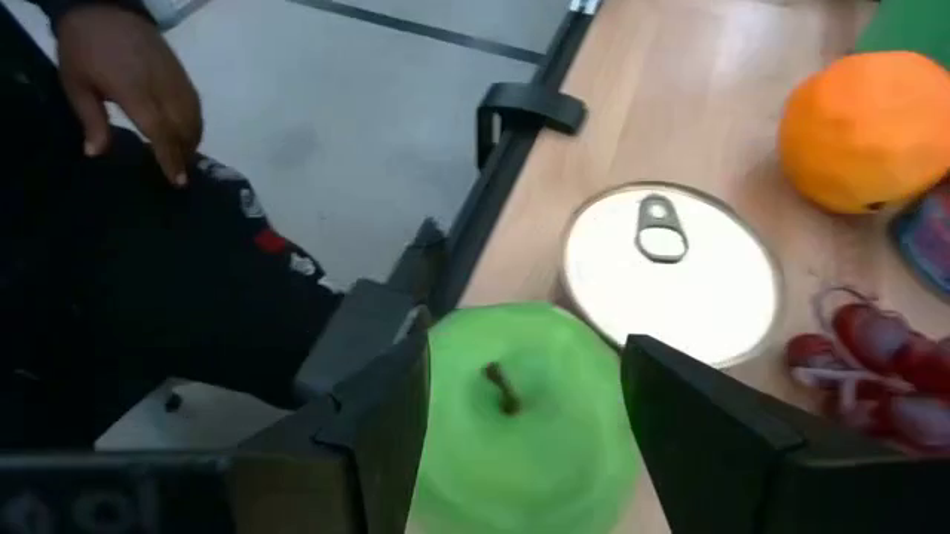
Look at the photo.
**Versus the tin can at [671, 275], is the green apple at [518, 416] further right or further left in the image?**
Left

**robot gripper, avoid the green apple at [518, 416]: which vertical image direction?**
Up

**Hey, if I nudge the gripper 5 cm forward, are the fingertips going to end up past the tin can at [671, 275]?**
No

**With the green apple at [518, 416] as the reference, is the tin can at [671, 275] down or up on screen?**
Up

